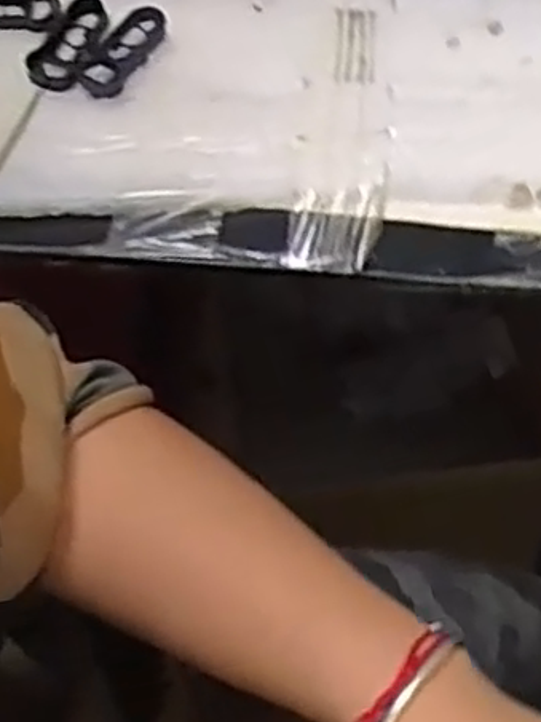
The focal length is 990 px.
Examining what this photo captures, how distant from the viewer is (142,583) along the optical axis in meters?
0.349

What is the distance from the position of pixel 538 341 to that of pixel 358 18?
0.708m

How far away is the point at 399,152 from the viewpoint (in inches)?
17.15

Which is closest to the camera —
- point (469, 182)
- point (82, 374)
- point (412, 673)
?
point (412, 673)

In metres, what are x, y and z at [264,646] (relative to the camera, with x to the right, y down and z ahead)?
(-0.001, 0.097, 0.344)

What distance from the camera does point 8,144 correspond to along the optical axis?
0.454 metres

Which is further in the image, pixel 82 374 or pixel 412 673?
pixel 82 374

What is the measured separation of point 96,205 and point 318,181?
0.314 ft

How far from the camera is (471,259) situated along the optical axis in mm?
417

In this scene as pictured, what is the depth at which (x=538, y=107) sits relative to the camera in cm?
44.4

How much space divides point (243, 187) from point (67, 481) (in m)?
0.153

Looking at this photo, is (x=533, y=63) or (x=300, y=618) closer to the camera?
(x=300, y=618)

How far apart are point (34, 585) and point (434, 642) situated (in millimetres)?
149

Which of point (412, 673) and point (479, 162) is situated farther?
point (479, 162)

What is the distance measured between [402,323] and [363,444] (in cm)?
16.9

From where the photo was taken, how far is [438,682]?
30.5 centimetres

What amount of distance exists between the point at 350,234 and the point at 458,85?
0.306ft

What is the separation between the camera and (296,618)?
0.343 meters

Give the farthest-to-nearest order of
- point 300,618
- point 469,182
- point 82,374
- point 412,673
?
1. point 469,182
2. point 82,374
3. point 300,618
4. point 412,673

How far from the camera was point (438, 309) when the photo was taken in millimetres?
1158

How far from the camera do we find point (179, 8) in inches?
19.09

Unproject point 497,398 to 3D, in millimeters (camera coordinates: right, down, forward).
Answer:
(269, 45, 1158)

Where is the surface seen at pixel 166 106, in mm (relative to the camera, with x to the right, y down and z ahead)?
(-46, -116, 459)
